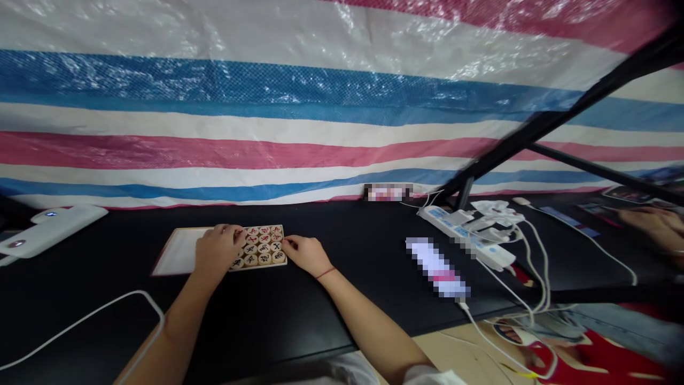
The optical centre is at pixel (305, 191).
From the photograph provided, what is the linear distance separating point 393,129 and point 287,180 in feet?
0.799

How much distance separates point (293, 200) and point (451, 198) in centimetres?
55.9

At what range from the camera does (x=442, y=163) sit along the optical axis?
1.569ft

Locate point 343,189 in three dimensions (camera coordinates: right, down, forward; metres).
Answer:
(0.121, -0.010, 0.540)

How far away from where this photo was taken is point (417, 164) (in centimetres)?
46.8

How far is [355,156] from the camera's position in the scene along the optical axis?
0.356m

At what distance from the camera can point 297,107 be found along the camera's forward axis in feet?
0.784

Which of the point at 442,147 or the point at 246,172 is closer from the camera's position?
the point at 246,172

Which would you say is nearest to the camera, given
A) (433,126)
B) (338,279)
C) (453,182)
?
(338,279)

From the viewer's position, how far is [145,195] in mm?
389

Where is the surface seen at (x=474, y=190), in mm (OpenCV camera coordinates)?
(618, -4, 614)

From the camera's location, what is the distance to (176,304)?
0.250m

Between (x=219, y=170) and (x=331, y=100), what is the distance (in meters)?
0.258

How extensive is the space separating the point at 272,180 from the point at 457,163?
53.4cm

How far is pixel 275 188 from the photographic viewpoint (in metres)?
0.405

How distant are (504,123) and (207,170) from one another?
25.82 inches

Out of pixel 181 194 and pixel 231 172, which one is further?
pixel 181 194

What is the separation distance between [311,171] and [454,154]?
0.410 metres

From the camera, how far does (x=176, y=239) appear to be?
0.379 meters

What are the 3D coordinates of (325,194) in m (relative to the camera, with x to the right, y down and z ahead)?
(0.063, 0.012, 0.522)

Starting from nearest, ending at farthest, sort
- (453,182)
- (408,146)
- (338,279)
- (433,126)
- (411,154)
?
(338,279), (433,126), (408,146), (411,154), (453,182)

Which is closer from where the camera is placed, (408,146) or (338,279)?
(338,279)

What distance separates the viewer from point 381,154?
373 mm
